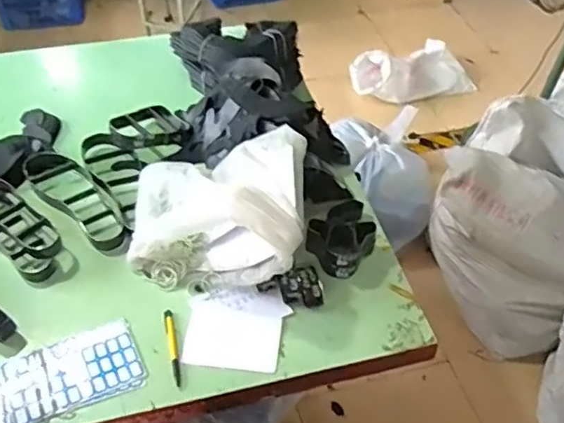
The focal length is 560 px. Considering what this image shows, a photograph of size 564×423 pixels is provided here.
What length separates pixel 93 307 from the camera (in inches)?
36.64

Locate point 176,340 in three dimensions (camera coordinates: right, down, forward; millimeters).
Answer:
(-172, 209, 891)

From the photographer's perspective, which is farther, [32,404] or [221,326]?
[221,326]

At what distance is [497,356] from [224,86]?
3.751 ft

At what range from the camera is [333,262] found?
1010mm

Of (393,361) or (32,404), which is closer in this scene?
(32,404)

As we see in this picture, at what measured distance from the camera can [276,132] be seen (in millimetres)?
1027

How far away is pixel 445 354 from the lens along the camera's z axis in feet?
5.59

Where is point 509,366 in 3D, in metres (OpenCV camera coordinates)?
(0.704, 0.482, 1.694)

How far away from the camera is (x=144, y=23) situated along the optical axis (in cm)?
269.8

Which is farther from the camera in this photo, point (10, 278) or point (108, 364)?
point (10, 278)

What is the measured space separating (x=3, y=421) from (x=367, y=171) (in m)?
1.36

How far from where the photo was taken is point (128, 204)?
3.527ft

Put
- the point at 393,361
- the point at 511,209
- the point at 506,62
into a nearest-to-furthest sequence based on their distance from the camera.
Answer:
the point at 393,361 → the point at 511,209 → the point at 506,62

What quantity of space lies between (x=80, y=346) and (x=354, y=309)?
1.496 ft

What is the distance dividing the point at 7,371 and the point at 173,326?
0.26m

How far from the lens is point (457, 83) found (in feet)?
8.43

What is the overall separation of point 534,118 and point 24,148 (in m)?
1.39

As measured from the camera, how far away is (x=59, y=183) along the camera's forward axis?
1110 millimetres

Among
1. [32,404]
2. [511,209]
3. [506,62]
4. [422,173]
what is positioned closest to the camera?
[32,404]

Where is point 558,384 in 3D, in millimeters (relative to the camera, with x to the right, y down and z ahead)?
(758, 474, 1494)

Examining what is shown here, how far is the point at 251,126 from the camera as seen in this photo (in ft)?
3.57

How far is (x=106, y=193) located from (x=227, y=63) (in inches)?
15.35
